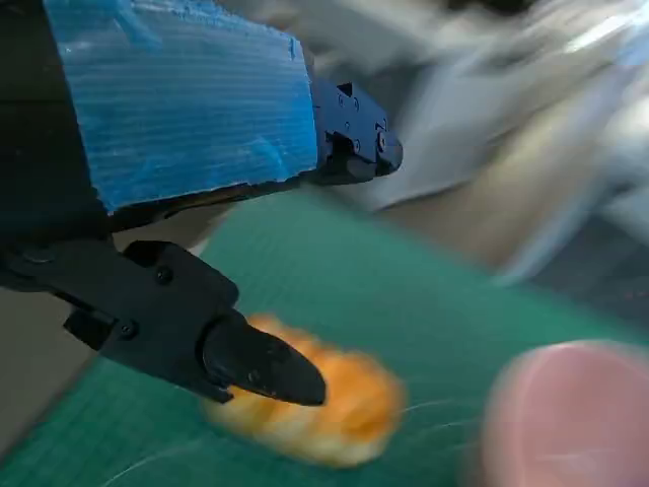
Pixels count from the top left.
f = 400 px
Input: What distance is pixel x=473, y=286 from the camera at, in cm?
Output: 39 centimetres
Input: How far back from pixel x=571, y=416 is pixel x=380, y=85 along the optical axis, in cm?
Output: 75 centimetres
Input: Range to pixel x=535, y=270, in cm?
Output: 104 centimetres
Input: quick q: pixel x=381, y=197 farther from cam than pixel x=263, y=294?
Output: yes
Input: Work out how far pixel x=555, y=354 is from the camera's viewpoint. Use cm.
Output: 22 centimetres
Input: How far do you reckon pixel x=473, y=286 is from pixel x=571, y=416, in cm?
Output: 16 centimetres
